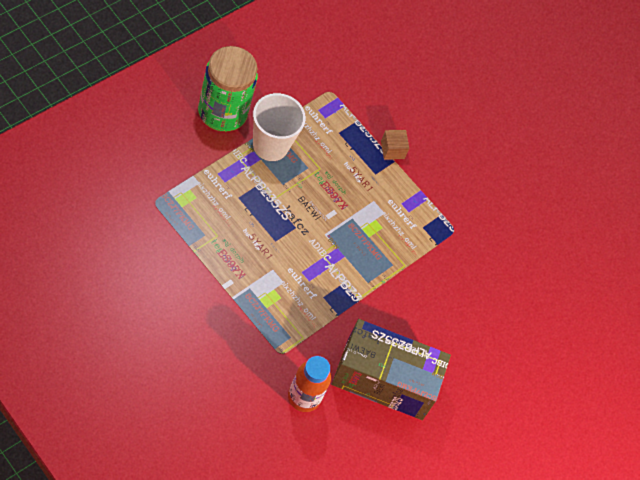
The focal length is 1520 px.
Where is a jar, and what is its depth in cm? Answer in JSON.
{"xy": [228, 88], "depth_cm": 198.3}
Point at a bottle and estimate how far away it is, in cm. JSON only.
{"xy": [310, 384], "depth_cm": 185.0}
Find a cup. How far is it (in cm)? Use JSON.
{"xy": [276, 125], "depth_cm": 207.7}
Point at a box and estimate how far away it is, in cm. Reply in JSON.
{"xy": [391, 369], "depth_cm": 188.6}
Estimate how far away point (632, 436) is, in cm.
198.3
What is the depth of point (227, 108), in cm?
202.1
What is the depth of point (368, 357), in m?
1.888
